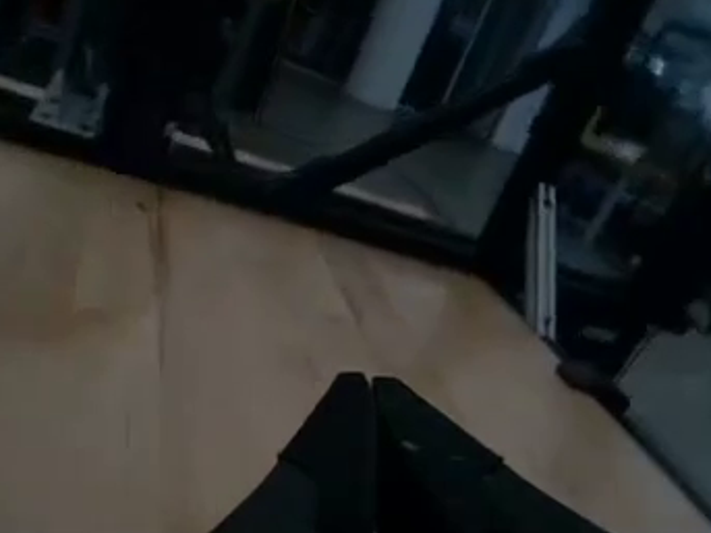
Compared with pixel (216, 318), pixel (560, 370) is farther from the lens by 0.142 m.
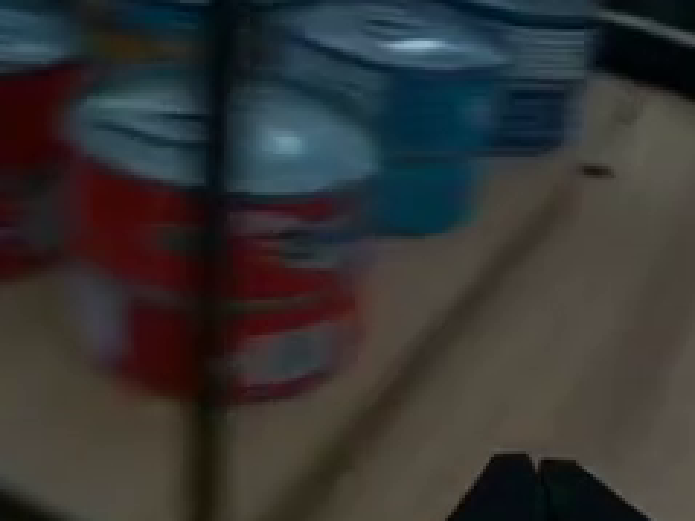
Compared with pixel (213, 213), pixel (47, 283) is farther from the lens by 0.127 m.
